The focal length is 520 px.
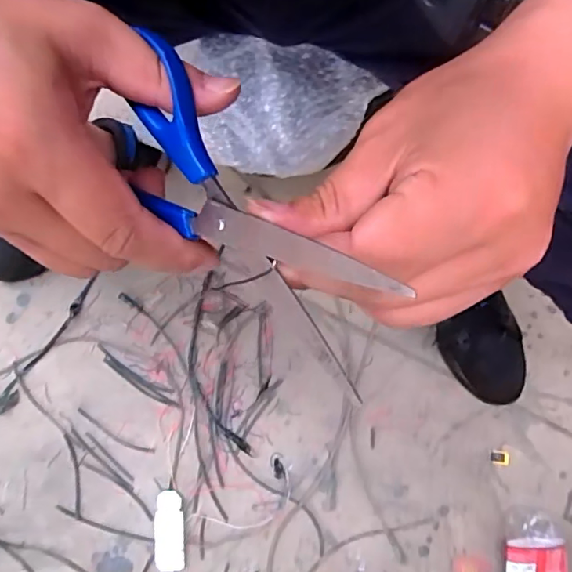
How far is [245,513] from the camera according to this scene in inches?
27.11

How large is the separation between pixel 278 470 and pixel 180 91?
1.951ft

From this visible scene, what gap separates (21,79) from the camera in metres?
0.168

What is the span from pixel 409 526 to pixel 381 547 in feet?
0.142

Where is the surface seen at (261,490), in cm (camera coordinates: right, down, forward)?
(-3.0, 25.8, 69.0)

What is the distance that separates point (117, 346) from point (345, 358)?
308mm

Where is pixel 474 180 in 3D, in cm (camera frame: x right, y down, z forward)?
(5.3, -3.0, 14.3)

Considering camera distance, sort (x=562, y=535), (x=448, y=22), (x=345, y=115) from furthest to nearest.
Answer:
1. (x=562, y=535)
2. (x=345, y=115)
3. (x=448, y=22)

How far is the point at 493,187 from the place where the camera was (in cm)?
14.2

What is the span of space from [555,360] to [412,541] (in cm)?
30.3

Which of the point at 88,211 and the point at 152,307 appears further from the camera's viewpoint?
the point at 152,307

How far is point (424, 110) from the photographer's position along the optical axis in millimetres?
160

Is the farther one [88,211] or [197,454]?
[197,454]

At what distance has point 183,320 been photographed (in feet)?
2.369

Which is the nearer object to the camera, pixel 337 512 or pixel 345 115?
pixel 345 115

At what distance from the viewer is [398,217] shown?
5.81 inches

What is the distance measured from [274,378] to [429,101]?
58.1 cm

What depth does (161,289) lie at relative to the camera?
2.363 ft

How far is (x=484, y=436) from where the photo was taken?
0.697 metres

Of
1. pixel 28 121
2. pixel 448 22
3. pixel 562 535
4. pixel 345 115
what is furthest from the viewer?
pixel 562 535

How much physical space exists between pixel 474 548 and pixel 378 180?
2.176 ft

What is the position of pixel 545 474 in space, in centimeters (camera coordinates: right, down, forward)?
(33.7, 24.0, 69.2)

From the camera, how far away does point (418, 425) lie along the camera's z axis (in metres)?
0.702
